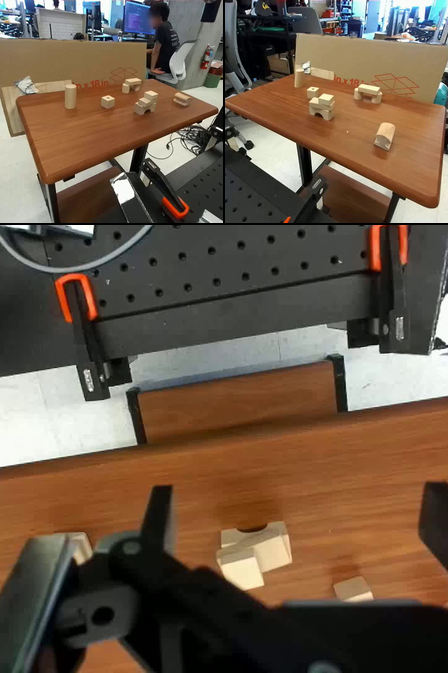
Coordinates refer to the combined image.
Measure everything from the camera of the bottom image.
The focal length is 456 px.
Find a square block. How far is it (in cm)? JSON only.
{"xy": [353, 589], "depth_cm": 44.9}
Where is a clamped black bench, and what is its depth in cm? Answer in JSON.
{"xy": [222, 306], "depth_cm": 41.1}
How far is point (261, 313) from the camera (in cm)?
41.4
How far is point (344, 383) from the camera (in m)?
1.12
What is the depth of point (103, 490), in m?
0.43
